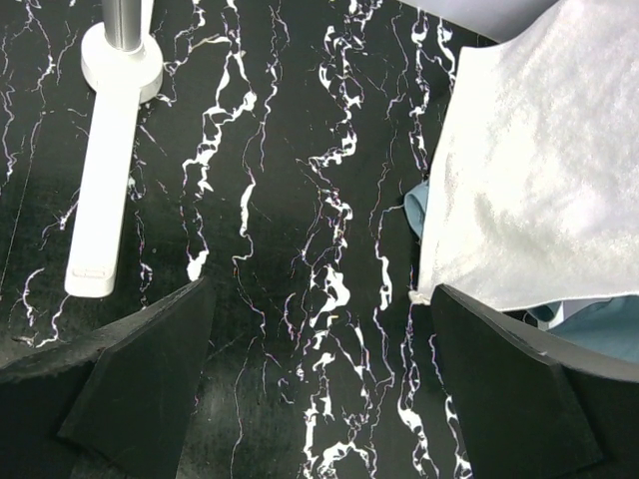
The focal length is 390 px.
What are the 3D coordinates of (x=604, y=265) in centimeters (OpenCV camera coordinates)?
(18.7, 1.5, 25.8)

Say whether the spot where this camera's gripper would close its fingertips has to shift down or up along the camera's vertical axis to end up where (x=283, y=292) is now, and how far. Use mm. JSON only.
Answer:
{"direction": "down", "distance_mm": 23}

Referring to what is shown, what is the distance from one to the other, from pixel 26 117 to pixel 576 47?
0.482 metres

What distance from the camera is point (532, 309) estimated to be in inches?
17.39

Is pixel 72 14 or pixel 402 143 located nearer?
pixel 72 14

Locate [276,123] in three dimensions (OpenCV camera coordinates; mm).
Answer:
(-45, -115, 372)

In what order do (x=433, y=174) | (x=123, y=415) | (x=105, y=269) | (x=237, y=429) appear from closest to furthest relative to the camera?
(x=123, y=415) < (x=105, y=269) < (x=237, y=429) < (x=433, y=174)

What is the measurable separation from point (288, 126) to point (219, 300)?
17.7cm

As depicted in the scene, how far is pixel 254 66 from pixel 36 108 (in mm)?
185

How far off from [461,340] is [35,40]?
14.86 inches

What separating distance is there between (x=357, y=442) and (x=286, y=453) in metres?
0.066

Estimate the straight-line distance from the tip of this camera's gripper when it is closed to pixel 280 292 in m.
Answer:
0.196

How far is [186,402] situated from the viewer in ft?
0.400

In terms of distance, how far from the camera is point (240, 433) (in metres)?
0.306

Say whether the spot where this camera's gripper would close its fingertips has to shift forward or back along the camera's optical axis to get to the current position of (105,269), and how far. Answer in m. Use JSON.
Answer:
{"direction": "forward", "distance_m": 0.121}

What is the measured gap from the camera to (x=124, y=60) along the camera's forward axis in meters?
0.289

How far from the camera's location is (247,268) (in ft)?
1.095

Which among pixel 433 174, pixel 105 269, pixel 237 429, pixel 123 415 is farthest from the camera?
pixel 433 174

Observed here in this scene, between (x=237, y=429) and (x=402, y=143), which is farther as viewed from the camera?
(x=402, y=143)

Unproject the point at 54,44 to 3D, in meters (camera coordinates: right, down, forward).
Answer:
(-0.215, -0.159, 0.309)

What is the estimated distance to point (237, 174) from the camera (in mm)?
347

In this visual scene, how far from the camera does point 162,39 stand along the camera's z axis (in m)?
0.344

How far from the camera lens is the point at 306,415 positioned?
0.328 metres

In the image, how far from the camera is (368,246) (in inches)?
15.14

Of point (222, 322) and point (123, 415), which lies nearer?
point (123, 415)

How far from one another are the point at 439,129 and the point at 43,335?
426 millimetres

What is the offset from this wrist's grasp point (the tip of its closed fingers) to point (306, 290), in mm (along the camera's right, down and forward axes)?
(-14, 23, 201)
